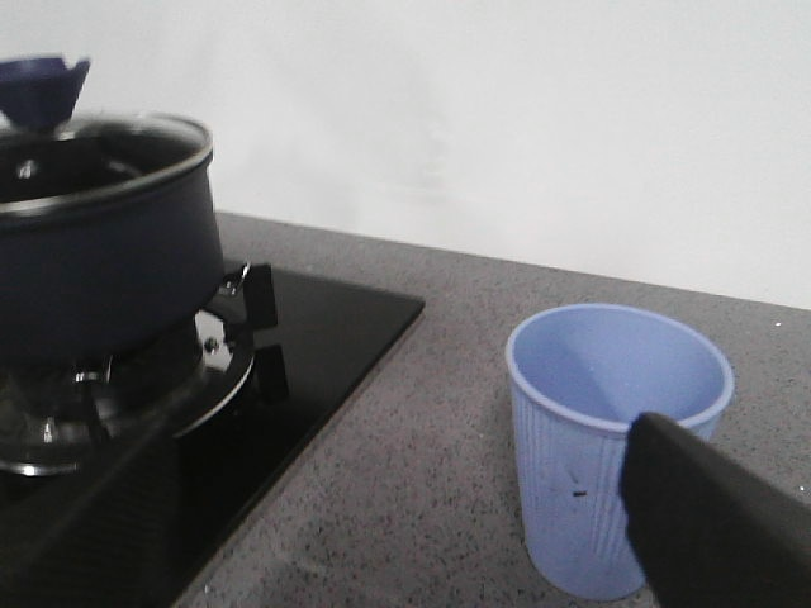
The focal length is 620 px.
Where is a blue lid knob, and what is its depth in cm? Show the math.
Location: (41, 89)
Edges: (44, 57), (44, 129)
Span in the image = 129 - 57 = 72 px
Actual span ≈ 4.0 cm
Distance = focal length * actual span / span in the image = 620 * 4.0 / 72 = 34.4 cm
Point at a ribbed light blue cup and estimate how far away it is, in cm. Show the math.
Location: (592, 366)
Edges: (531, 555), (646, 312)
Span in the image = sqrt((646 - 531)^2 + (555 - 312)^2) = 269 px
Actual span ≈ 11.9 cm
Distance = focal length * actual span / span in the image = 620 * 11.9 / 269 = 27.4 cm
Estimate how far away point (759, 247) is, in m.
0.472
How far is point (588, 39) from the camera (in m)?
0.457
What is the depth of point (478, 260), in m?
0.566
